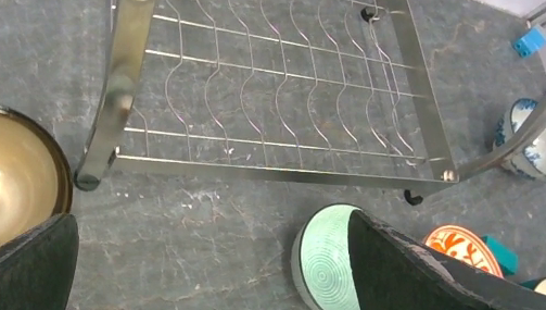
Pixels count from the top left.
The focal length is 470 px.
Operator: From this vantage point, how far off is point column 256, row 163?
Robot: 49.2 cm.
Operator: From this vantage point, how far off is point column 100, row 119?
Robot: 29.3 cm.
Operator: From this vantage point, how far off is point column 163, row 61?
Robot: 48.2 cm.
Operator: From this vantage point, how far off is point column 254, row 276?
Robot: 44.2 cm.
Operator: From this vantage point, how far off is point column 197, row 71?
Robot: 49.9 cm.
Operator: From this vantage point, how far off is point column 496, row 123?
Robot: 72.8 cm.
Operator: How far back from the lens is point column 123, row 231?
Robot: 39.6 cm.
